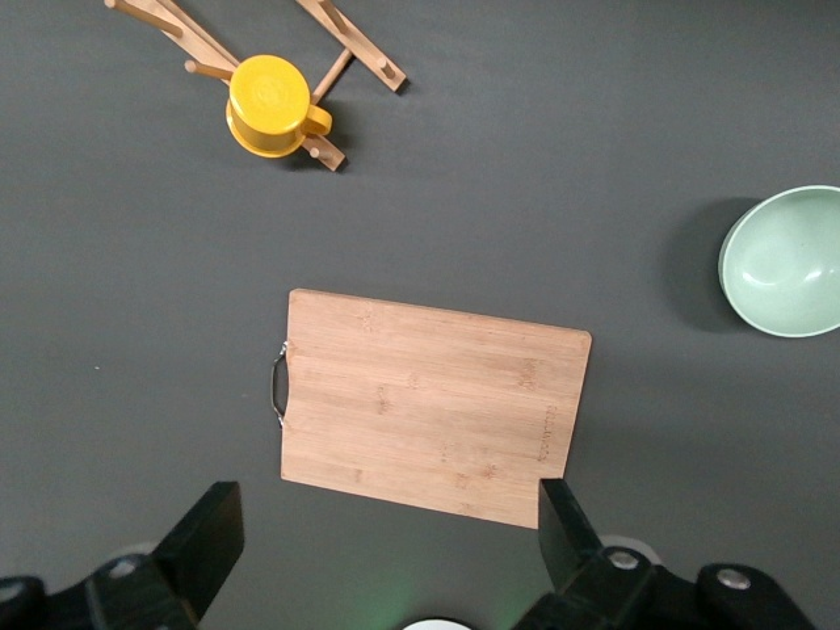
Measured only along the gripper's pointing direction, how far away from the fingertips is the board at <428, 408>? Use millimetres.
403 mm ahead.

Where does the board at <428, 408> sit laterally compared with the fingertips? Use millimetres.
Approximately 15 mm right.

